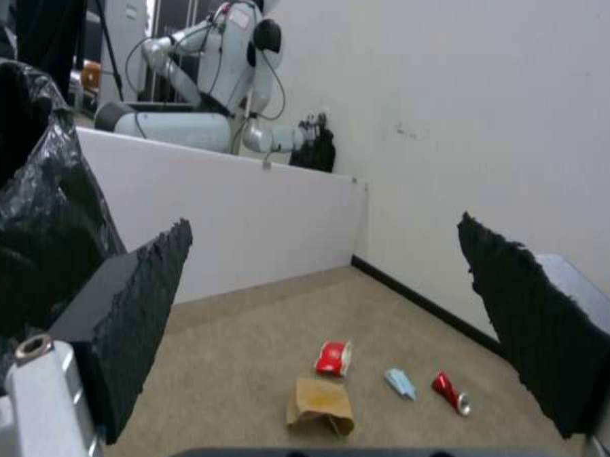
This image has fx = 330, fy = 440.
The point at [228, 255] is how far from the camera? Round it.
123 centimetres.

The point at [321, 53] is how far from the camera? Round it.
217 centimetres.

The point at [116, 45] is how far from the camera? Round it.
276 centimetres.

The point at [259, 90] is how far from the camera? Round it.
148 centimetres.

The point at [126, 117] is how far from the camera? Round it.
122 centimetres.

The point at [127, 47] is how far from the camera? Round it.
279 centimetres.

